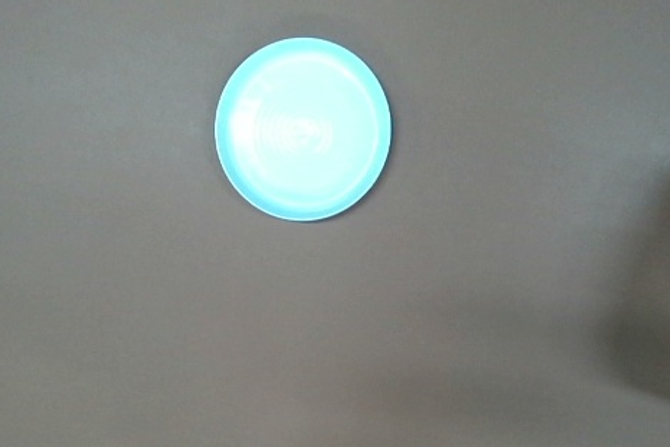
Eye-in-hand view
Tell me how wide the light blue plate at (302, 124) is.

About 7 inches

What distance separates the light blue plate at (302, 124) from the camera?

About 23 inches

